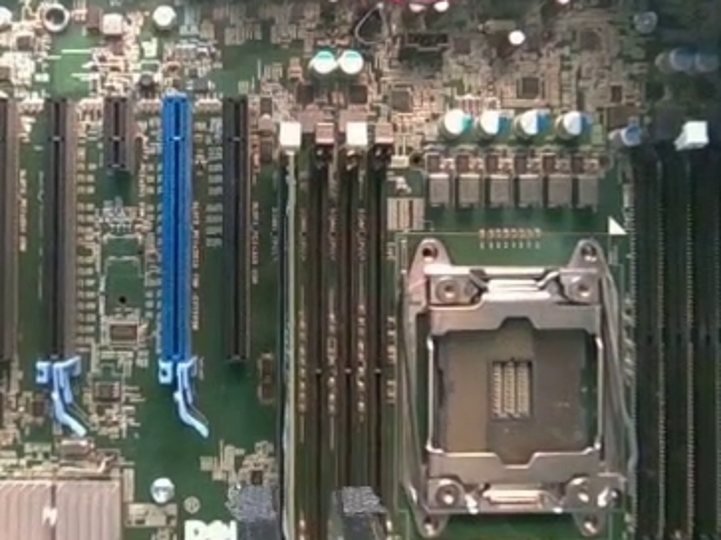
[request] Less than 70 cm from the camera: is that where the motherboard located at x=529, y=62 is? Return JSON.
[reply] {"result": true}
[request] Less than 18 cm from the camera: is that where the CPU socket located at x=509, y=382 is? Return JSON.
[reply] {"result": false}
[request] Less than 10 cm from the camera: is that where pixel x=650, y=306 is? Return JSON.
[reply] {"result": false}
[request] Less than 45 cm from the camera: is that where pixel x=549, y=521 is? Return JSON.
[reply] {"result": true}
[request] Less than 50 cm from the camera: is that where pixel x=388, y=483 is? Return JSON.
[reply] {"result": true}
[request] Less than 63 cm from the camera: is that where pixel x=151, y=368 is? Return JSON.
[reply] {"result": true}
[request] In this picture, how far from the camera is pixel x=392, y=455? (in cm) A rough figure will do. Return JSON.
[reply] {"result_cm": 28}
